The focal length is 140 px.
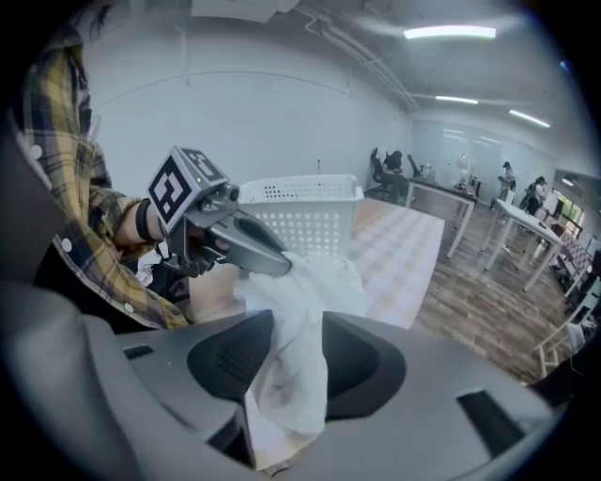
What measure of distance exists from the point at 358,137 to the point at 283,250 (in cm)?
315.1

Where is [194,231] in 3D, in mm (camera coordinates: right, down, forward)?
(-108, -8, 127)

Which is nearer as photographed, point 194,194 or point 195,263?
point 194,194

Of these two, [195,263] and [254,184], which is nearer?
[195,263]

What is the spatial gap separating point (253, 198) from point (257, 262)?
390 millimetres

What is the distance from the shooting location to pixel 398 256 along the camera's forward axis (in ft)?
1.233

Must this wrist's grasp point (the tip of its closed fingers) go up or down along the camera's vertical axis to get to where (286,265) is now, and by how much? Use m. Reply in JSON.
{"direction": "up", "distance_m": 0.023}

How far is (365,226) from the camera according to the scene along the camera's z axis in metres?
0.540

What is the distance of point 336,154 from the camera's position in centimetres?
217.4

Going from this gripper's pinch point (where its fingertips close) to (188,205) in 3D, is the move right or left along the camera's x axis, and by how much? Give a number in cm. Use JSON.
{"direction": "left", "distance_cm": 9.7}

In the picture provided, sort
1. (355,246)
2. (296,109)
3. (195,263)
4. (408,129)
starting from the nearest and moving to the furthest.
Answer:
(195,263), (355,246), (296,109), (408,129)

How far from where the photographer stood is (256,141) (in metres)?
1.382

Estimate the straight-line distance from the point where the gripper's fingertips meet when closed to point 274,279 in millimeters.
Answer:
59

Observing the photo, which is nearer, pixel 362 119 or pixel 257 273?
pixel 257 273

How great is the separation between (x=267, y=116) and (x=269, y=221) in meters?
1.766

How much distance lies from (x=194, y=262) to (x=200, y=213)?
0.060 meters

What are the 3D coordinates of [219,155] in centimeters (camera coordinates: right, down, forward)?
(-83.0, -86.3, 122.0)

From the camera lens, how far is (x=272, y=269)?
0.158 metres

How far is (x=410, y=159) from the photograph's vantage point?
133.07 inches

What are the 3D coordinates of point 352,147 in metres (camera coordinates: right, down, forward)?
(0.995, -1.754, 2.331)

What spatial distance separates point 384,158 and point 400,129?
6.476ft

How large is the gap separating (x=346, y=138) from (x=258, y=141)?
1659mm

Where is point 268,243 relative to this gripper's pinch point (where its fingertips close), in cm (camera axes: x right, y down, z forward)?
(-3.8, -4.7, 8.9)

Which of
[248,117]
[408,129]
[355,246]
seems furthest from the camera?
[408,129]

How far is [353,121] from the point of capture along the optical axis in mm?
2085

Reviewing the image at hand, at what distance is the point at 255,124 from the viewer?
4.222 ft

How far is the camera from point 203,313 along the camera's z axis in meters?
0.286
